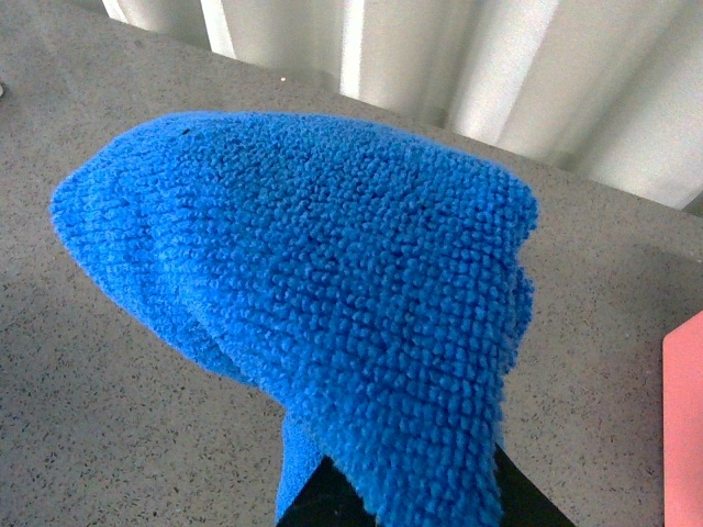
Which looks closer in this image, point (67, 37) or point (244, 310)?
point (244, 310)

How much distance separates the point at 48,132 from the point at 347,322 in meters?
0.50

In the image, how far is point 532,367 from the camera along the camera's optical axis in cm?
34.1

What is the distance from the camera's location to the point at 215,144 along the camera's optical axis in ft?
0.28

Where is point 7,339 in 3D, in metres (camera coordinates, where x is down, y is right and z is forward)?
(0.054, -0.262, 0.329)

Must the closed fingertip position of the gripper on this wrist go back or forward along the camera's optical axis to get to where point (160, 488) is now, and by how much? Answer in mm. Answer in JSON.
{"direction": "forward", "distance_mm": 185}

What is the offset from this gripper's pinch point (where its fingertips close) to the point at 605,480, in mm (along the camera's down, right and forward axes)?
(125, 169, 202)

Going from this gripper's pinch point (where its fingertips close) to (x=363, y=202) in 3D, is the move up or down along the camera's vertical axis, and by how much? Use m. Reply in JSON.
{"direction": "up", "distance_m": 0.034}

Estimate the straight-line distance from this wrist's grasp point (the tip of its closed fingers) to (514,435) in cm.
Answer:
25.9

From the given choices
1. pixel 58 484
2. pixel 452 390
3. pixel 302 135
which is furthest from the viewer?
pixel 58 484

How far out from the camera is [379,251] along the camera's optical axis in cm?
7.2

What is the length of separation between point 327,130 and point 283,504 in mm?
113

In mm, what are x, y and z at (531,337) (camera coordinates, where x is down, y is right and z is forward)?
(56, 145, 354)

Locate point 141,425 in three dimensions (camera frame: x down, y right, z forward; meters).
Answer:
(0.110, -0.147, 0.304)

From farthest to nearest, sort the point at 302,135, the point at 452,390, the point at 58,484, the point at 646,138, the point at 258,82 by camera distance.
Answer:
1. the point at 258,82
2. the point at 646,138
3. the point at 58,484
4. the point at 302,135
5. the point at 452,390

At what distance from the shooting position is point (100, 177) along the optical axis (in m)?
0.09

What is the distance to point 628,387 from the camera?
33.7 cm

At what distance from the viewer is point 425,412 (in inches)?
2.45

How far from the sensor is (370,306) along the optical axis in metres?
0.07

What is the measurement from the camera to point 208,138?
3.47 inches

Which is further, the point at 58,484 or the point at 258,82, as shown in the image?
the point at 258,82

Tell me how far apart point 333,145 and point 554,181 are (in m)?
0.42

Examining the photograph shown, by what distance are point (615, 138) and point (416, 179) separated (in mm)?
447

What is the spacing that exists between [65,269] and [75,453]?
0.495 ft

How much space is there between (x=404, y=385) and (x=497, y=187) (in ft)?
0.12

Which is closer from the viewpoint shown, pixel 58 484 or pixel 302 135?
pixel 302 135

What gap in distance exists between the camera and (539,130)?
0.44 metres
